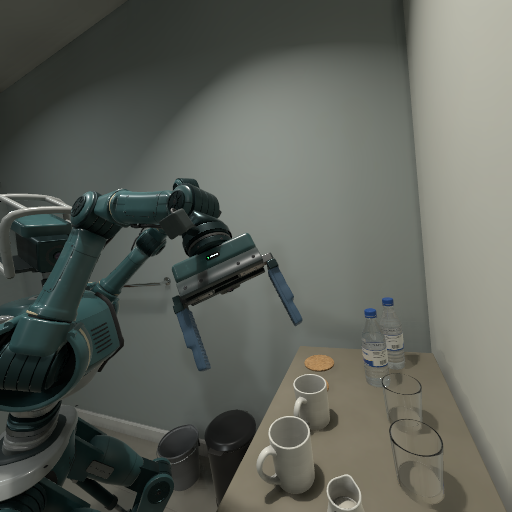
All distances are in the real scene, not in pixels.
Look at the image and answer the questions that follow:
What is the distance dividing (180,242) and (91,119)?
3.019ft

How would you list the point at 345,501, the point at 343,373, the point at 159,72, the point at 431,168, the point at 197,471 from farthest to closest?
the point at 197,471, the point at 159,72, the point at 343,373, the point at 431,168, the point at 345,501

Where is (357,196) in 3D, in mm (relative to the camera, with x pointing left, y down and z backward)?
(-393, -230, -985)

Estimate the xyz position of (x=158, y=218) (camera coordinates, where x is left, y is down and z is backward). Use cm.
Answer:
(15.5, -6.0, -40.5)

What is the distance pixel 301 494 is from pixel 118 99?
70.18 inches

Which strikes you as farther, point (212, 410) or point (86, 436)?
point (212, 410)

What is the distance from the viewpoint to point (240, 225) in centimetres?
120.4

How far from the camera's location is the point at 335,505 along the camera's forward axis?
0.364 metres

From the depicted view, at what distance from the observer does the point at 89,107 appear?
1474 millimetres

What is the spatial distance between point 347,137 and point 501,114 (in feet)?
2.255

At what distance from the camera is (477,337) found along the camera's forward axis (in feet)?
1.622

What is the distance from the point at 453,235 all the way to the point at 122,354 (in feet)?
6.182

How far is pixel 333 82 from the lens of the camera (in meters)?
0.958

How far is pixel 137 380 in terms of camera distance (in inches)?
66.06

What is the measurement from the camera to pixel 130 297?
5.192ft

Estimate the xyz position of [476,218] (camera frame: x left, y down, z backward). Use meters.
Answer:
(-0.385, -0.065, -0.443)

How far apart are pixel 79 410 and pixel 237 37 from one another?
2.670 m

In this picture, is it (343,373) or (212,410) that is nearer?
(343,373)

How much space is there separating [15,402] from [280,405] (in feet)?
1.906

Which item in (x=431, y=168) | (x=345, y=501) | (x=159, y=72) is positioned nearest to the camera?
(x=345, y=501)

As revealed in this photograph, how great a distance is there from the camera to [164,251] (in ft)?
4.644

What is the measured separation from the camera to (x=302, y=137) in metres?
1.032

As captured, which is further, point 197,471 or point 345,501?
point 197,471
